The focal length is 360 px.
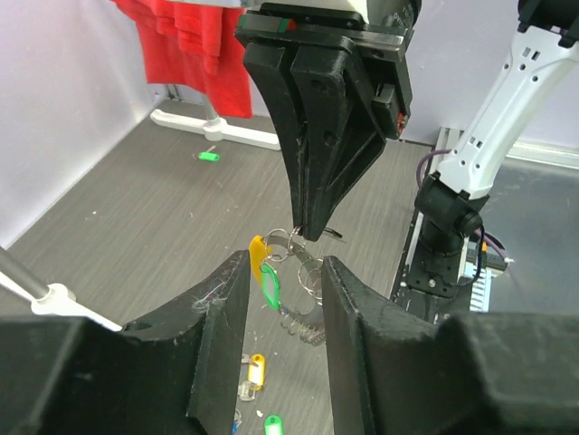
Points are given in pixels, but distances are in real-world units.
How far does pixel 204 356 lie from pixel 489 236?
24.26 inches

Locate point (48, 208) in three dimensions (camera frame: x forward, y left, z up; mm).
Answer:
(736, 506, 21)

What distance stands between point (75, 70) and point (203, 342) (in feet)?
2.831

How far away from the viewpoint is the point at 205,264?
0.611 meters

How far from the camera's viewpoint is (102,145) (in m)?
0.841

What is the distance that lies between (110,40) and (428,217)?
30.65 inches

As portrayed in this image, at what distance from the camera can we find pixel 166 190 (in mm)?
734

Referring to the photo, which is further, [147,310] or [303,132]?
[147,310]

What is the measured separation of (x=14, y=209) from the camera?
0.695m

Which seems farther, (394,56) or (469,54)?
(469,54)

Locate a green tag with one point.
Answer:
[270,285]

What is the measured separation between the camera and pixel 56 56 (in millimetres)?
696

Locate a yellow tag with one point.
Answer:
(261, 249)

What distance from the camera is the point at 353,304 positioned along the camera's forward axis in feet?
0.296

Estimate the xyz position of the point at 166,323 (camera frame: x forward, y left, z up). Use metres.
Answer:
(0.074, 0.026, -0.022)

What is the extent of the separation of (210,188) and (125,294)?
26.0cm

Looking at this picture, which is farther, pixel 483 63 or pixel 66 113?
pixel 66 113

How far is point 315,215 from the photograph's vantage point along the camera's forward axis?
213mm

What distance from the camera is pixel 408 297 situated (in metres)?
0.536
